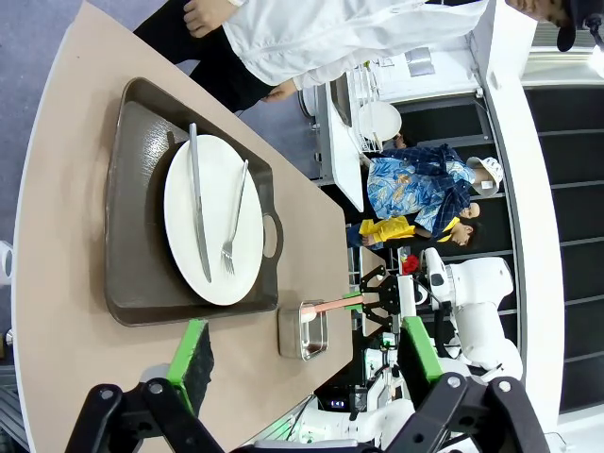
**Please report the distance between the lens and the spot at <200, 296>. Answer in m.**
approx. 0.46 m

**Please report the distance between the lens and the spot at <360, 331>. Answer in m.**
approx. 2.05 m

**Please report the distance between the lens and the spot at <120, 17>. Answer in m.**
approx. 1.23 m

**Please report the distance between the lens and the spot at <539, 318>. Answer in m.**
approx. 3.52 m

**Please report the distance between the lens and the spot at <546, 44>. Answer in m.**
approx. 3.34 m

